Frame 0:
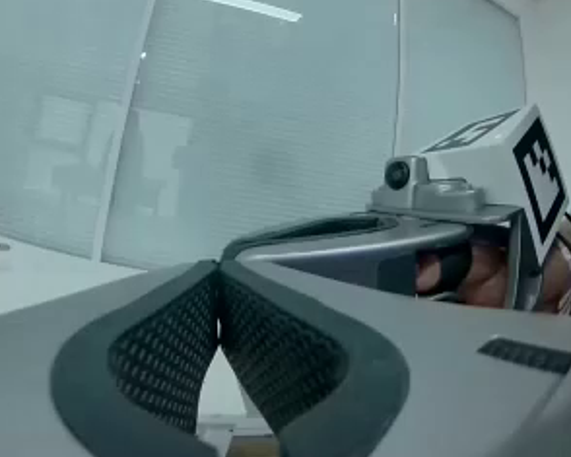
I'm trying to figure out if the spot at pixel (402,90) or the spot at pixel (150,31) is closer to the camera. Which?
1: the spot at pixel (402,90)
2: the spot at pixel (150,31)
2
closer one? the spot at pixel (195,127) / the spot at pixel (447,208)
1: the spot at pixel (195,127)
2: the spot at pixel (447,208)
2
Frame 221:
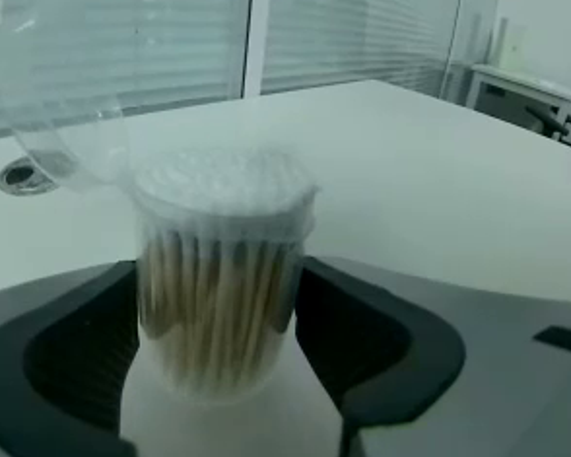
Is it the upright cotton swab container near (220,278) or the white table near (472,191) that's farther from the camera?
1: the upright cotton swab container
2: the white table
2
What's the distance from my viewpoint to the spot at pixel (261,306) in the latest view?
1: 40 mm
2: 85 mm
2
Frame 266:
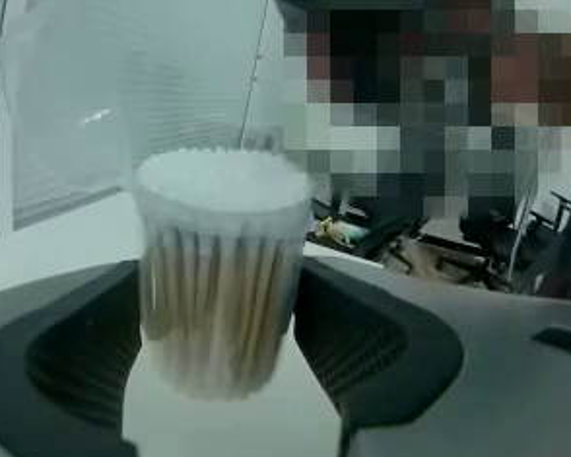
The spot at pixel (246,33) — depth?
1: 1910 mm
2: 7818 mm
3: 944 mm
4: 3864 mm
3
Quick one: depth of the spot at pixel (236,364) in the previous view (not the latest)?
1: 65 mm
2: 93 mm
2
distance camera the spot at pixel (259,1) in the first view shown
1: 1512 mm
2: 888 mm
2
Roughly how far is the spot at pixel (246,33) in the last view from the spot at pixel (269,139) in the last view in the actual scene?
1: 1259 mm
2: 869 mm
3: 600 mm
2
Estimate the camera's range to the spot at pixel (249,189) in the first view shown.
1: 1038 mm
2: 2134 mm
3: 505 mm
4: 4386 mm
1
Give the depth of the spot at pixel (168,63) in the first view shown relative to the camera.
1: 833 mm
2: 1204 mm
1
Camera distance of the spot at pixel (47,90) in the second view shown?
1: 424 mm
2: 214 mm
2
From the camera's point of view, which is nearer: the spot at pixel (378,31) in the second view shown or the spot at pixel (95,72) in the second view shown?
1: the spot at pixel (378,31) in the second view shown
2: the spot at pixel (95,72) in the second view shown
2
